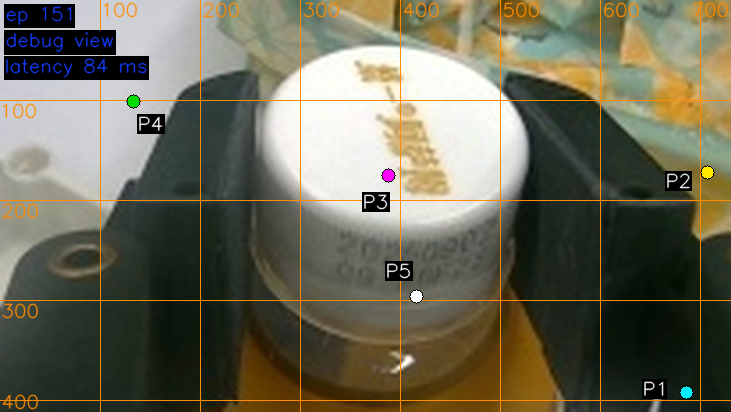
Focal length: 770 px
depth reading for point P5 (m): 0.085
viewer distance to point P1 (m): 0.074
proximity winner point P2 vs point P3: point P3
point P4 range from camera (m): 0.326
